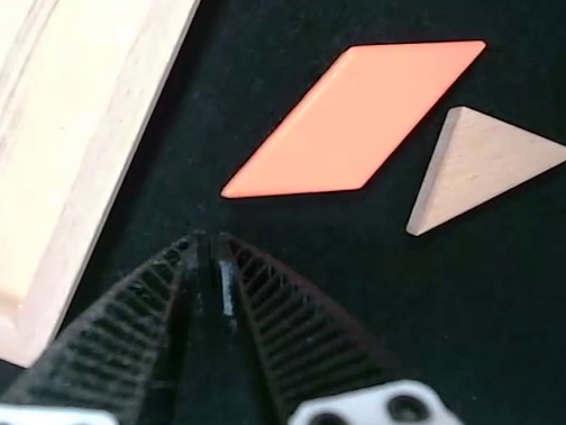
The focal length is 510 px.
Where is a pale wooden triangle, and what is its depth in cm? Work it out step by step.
Position in the image: (483, 164)
Opposite edges: (451, 109), (495, 196)
Span in the image = √((495 - 451)² + (196 - 109)²) = 97 px
Actual span ≈ 2.6 cm
Depth = focal length × actual span / span in the image = 510 × 2.6 / 97 = 13.7 cm
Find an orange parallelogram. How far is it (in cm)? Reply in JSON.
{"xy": [353, 119], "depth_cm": 13.1}
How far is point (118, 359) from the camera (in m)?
0.092
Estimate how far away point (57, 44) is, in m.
0.129
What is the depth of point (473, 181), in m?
0.135
